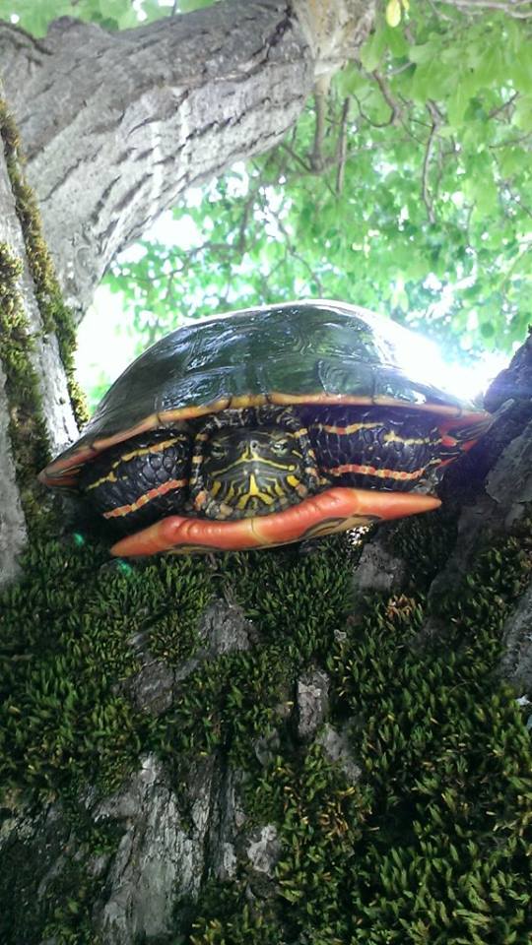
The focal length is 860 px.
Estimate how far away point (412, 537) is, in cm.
20.0
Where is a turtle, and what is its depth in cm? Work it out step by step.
Pixel: (268, 433)
Endpoints: (39, 476), (481, 409)
Size in the image = √((481 - 39)² + (476 - 409)²) = 447 px
True size ≈ 11.0 cm
Distance from the camera = focal length × true size / size in the image = 860 × 11.0 / 447 = 21.2 cm
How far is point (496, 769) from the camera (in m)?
0.151
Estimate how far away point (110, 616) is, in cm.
18.7
